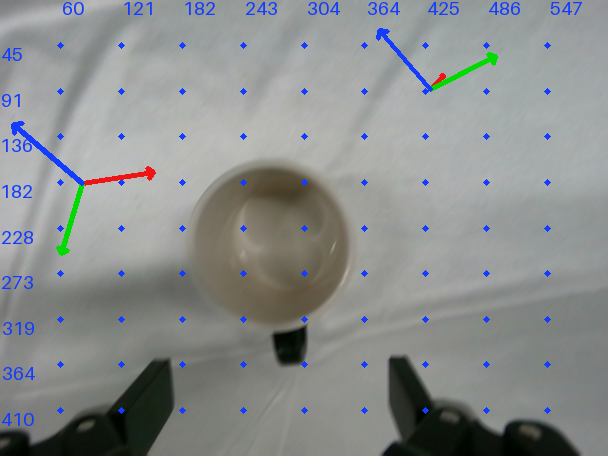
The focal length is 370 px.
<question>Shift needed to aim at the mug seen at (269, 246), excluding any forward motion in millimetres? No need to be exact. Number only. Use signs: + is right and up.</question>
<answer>-16, 34</answer>
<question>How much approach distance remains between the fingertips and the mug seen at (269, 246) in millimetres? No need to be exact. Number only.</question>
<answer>117</answer>
